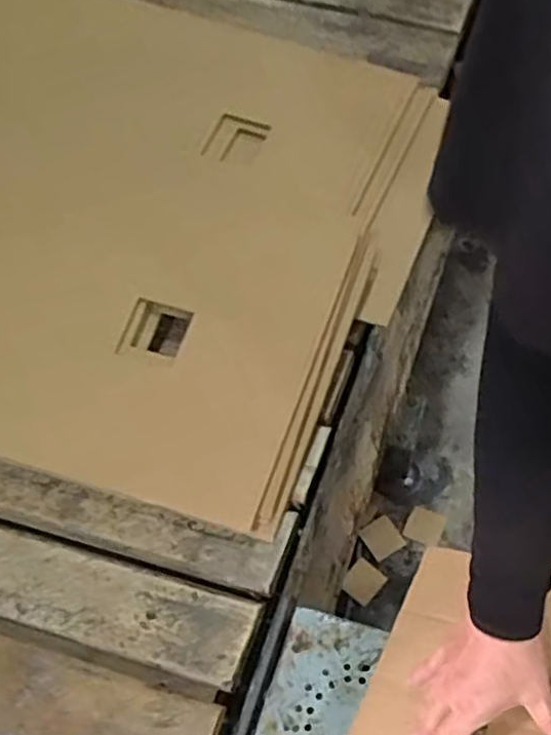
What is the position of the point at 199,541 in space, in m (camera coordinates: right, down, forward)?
(-0.076, 0.178, 0.706)

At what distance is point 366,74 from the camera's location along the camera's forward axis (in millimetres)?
1035

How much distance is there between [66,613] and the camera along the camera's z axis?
69.1cm

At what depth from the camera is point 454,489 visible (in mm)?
1323

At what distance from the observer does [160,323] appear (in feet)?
2.722

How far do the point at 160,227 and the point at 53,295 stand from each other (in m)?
0.161

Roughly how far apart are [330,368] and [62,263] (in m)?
0.396

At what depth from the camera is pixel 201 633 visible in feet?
2.152

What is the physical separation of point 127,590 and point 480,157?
0.525 metres

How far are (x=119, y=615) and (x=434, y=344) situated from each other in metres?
0.985

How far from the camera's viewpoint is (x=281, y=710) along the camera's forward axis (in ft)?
2.123

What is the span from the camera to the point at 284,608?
703 millimetres

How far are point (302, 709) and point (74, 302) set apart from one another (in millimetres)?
606

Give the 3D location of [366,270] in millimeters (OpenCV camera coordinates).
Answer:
(105, -99, 820)

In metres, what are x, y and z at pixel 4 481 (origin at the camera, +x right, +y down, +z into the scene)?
(-0.278, 0.128, 0.776)

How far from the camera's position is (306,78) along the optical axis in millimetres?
1035

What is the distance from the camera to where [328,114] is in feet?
3.243

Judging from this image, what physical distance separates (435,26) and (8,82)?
560 millimetres
